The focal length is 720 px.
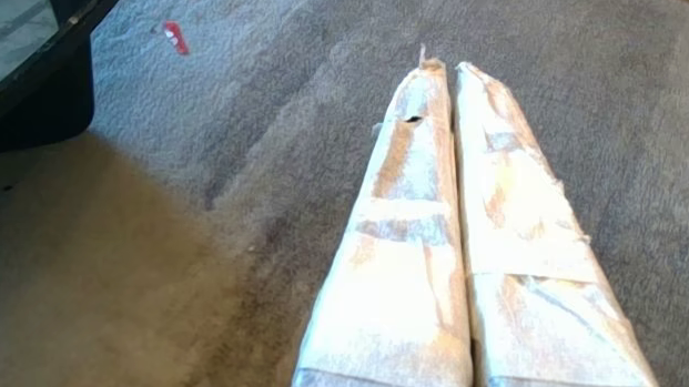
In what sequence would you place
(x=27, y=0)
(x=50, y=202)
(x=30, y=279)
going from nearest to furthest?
(x=27, y=0) < (x=30, y=279) < (x=50, y=202)

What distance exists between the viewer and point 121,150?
2.902ft

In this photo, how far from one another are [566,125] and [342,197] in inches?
12.96

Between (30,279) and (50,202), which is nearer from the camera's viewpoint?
(30,279)

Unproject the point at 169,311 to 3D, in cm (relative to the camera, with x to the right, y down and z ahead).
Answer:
(-18.3, 12.2, 77.8)

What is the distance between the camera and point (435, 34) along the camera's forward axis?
1032 millimetres

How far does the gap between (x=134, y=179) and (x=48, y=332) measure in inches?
7.77

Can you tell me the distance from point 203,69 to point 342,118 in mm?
202

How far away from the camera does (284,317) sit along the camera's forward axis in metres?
0.78

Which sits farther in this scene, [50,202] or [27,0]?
[50,202]

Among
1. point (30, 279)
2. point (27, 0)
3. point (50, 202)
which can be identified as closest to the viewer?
point (27, 0)

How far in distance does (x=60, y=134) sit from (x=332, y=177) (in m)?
0.33

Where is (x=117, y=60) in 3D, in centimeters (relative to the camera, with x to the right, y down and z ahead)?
(-30.4, -18.0, 96.5)

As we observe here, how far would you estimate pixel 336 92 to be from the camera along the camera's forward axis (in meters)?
0.96

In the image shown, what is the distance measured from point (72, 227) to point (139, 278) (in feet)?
0.34

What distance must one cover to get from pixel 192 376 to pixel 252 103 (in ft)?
1.18

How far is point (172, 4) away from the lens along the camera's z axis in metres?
1.03

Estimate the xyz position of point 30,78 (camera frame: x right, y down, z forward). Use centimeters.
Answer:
(-16.8, -6.3, 38.8)

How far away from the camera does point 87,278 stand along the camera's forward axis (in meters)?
0.79

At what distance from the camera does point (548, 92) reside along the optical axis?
3.232 ft

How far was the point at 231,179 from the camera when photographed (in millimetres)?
872

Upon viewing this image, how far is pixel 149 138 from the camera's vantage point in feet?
2.94
